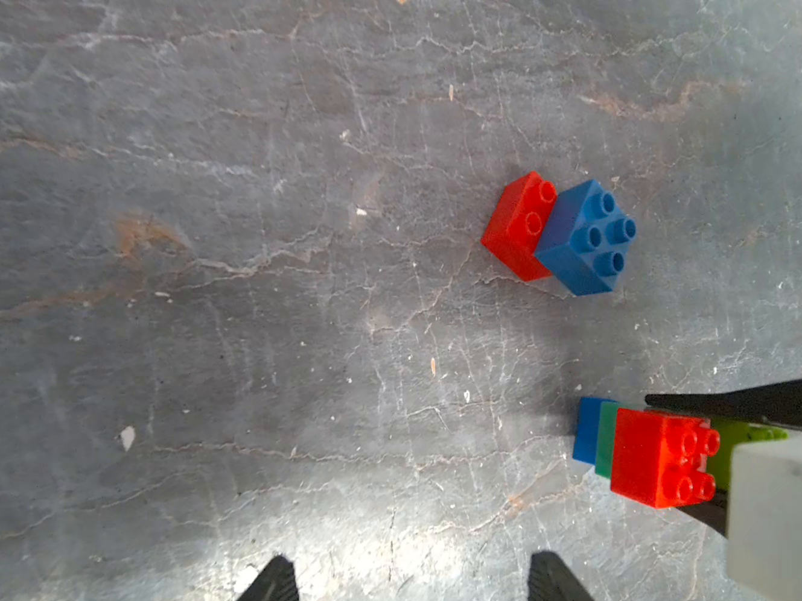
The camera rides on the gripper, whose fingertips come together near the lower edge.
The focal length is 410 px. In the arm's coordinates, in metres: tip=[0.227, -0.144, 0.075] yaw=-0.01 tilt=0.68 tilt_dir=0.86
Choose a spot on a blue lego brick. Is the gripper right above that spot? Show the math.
Blue lego brick: pixel (588, 234)
Where the gripper would land: (328, 501)
Error right in the picture ≈ 0.089 m
Error up in the picture ≈ 0.096 m
Picture right, in the arm's axes = (cos(yaw), sin(yaw)) = (cos(-0.01), sin(-0.01)) = (1.000, -0.010)
Picture up, in the arm's axes = (-sin(yaw), cos(yaw)) = (0.010, 1.000)
Move = error right × picture right + error up × picture up = 0.089 × (1.000, -0.010) + 0.096 × (0.010, 1.000) = (0.090, 0.095) m
Goal = tip + move = (0.227, -0.144) + (0.090, 0.095) = (0.317, -0.049) m
Length of the move = √(0.090² + 0.095²) = 0.131 m
Lined up (within 0.02 m)? 0.131 ≥ 0.02, so no
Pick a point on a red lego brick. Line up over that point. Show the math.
Red lego brick: pixel (665, 445)
Where the gripper would land: (328, 501)
Error right in the picture ≈ 0.108 m
Error up in the picture ≈ 0.021 m
Picture right, in the arm's axes = (cos(yaw), sin(yaw)) = (cos(-0.01), sin(-0.01)) = (1.000, -0.010)
Picture up, in the arm's axes = (-sin(yaw), cos(yaw)) = (0.010, 1.000)
Move = error right × picture right + error up × picture up = 0.108 × (1.000, -0.010) + 0.021 × (0.010, 1.000) = (0.108, 0.020) m
Goal = tip + move = (0.227, -0.144) + (0.108, 0.020) = (0.335, -0.124) m
Length of the move = √(0.108² + 0.020²) = 0.110 m
Already lined up (within 0.02 m)? 0.110 ≥ 0.02, so no
